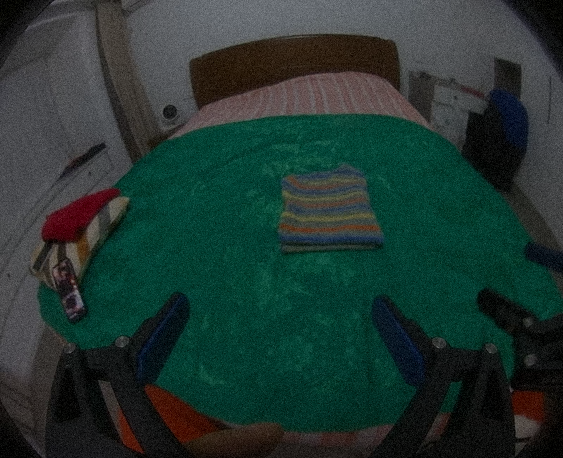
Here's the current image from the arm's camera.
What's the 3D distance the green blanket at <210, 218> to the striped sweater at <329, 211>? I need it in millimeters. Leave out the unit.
252
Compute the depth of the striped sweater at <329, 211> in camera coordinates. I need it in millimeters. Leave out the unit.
418
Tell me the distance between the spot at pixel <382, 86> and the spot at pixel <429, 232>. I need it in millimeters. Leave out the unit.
1411
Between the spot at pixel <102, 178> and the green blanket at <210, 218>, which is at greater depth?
spot at pixel <102, 178>
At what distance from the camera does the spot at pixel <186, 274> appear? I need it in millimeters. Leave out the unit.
352
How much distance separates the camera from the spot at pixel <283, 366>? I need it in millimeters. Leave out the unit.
229
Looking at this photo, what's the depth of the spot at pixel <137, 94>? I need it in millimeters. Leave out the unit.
1536
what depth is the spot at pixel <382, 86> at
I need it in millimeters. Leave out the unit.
1171
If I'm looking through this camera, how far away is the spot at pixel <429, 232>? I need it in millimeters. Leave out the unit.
347
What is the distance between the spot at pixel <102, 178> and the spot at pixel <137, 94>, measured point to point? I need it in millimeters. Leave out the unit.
928
